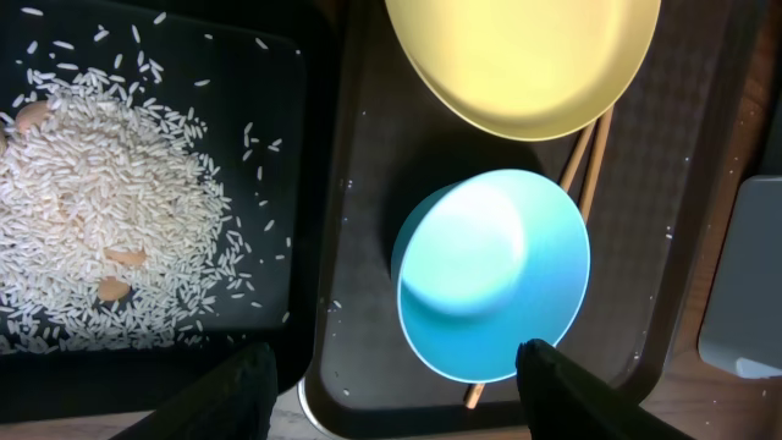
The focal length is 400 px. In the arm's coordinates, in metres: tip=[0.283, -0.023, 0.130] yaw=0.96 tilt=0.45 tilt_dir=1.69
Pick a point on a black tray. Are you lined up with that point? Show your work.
Black tray: at (273, 87)
Where the gripper would land: (315, 250)
Error right in the picture ≈ -0.016 m
Error up in the picture ≈ 0.083 m
Picture right, in the arm's axes = (cos(yaw), sin(yaw)) = (cos(0.96), sin(0.96)) = (0.574, 0.819)
Picture up, in the arm's axes = (-sin(yaw), cos(yaw)) = (-0.819, 0.574)
Move = error right · picture right + error up · picture up = -0.016 · (0.574, 0.819) + 0.083 · (-0.819, 0.574) = (-0.077, 0.035) m
Target = tip + move = (0.283, -0.023) + (-0.077, 0.035) = (0.206, 0.012) m
Distance to move = √((-0.077)² + 0.035²) = 0.085 m
Lined up (within 0.02 m)? 0.085 ≥ 0.02, so no
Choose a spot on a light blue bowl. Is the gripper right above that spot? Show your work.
Light blue bowl: at (490, 258)
Where the gripper would land: (315, 250)
Error right in the picture ≈ 0.117 m
Error up in the picture ≈ -0.017 m
Picture right, in the arm's axes = (cos(yaw), sin(yaw)) = (cos(0.96), sin(0.96)) = (0.574, 0.819)
Picture up, in the arm's axes = (-sin(yaw), cos(yaw)) = (-0.819, 0.574)
Move = error right · picture right + error up · picture up = 0.117 · (0.574, 0.819) + (-0.017) · (-0.819, 0.574) = (0.081, 0.086) m
Target = tip + move = (0.283, -0.023) + (0.081, 0.086) = (0.364, 0.063) m
Distance to move = √(0.081² + 0.086²) = 0.118 m
Lined up (within 0.02 m)? 0.118 ≥ 0.02, so no
